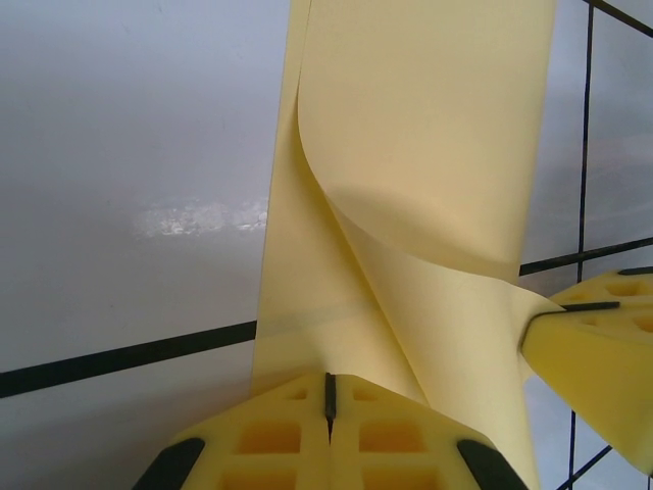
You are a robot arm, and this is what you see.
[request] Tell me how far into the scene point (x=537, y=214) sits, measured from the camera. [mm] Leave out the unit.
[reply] 144
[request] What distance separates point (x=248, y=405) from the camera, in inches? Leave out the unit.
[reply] 3.0
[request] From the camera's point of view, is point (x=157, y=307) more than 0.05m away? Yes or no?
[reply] Yes
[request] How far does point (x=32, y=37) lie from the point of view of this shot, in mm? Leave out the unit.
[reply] 60
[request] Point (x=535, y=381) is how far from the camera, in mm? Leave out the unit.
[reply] 152
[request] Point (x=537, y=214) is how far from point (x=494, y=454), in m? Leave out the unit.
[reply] 0.107
